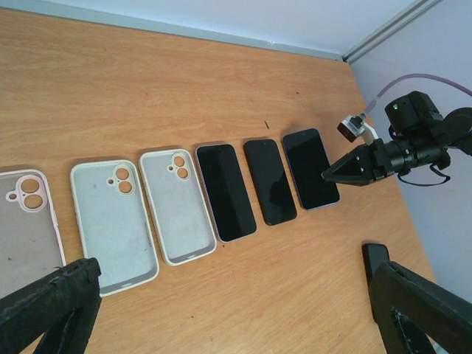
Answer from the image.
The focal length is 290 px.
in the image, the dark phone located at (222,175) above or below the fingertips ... above
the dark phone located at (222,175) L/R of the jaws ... left
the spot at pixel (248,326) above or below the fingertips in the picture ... below
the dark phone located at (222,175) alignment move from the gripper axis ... left: 2.3cm, down: 12.0cm
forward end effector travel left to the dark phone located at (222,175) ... 32.3cm
